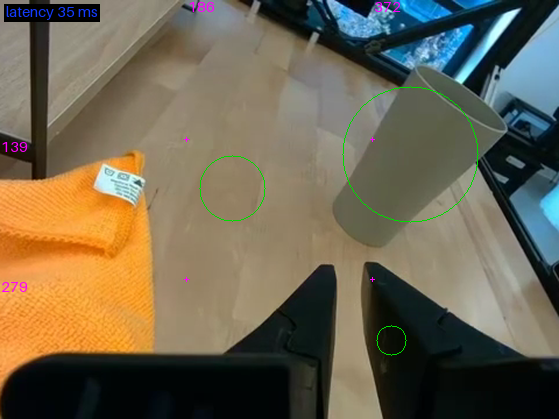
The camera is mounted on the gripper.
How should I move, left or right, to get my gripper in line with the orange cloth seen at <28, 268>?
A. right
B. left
B
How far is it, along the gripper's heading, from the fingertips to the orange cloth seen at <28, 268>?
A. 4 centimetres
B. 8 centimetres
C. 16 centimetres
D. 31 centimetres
A
